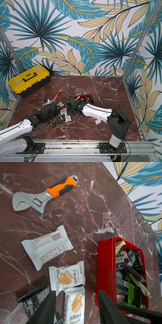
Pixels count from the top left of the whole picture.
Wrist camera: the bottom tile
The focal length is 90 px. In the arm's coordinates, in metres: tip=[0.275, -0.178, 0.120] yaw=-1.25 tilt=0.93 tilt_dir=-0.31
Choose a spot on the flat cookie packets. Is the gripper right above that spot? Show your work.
Flat cookie packets: at (66, 278)
Spot straight below the gripper: (44, 281)
Offset right in the image: about 0.044 m
Offset up in the image: about 0.002 m
Image right, in the arm's axes = (cos(yaw), sin(yaw)) = (cos(-1.25), sin(-1.25)) = (0.315, -0.949)
Image up, in the arm's axes = (-sin(yaw), cos(yaw)) = (0.949, 0.315)
Move = offset right * image right + offset up * image up = 0.044 * (0.315, -0.949) + 0.002 * (0.949, 0.315) = (0.016, -0.041) m
New position = tip + move = (0.275, -0.178) + (0.016, -0.041) = (0.291, -0.219) m
Length of the move = sqrt(0.016^2 + (-0.041)^2) = 0.044 m
Lined up (within 0.02 m)? 0.044 >= 0.02, so no
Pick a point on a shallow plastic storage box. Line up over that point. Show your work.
Shallow plastic storage box: at (105, 267)
Spot straight below the gripper: (44, 281)
Offset right in the image: about 0.150 m
Offset up in the image: about 0.023 m
Image right, in the arm's axes = (cos(yaw), sin(yaw)) = (cos(-1.25), sin(-1.25)) = (0.315, -0.949)
Image up, in the arm's axes = (-sin(yaw), cos(yaw)) = (0.949, 0.315)
Move = offset right * image right + offset up * image up = 0.150 * (0.315, -0.949) + 0.023 * (0.949, 0.315) = (0.069, -0.135) m
New position = tip + move = (0.275, -0.178) + (0.069, -0.135) = (0.344, -0.313) m
Length of the move = sqrt(0.069^2 + (-0.135)^2) = 0.152 m
Lined up before the move (within 0.02 m)? 0.152 >= 0.02, so no
